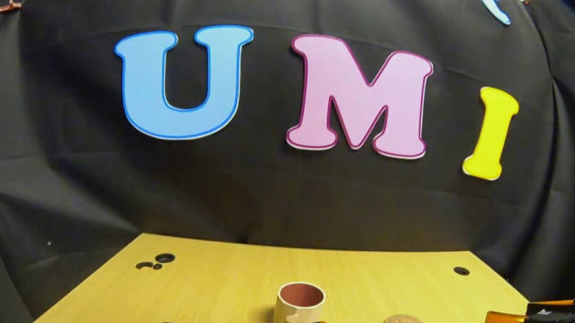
Q1. Please give distance of the point at (263, 114) from the beige cup located at (296, 314). Use centimetres.
A1. The direct distance between the point at (263, 114) and the beige cup located at (296, 314) works out to 45.9 cm.

Q2. Determine whether the point at (84, 226) is positioned at a distance of less than 40 cm from the camera.
A2. Nope.

Q3. Say which is nearer to the lens: the wooden desktop located at (214, 303) or the beige cup located at (296, 314).
A3. Comparing the wooden desktop located at (214, 303) with the beige cup located at (296, 314), the nearer to the camera is the beige cup.

Q4. Along the camera's viewing axis, how much farther is the point at (145, 180) than the point at (161, 309), in centimetres?
A4. The distance from the camera to the point at (145, 180) minus the distance to the point at (161, 309) comes out to 23.1 cm.

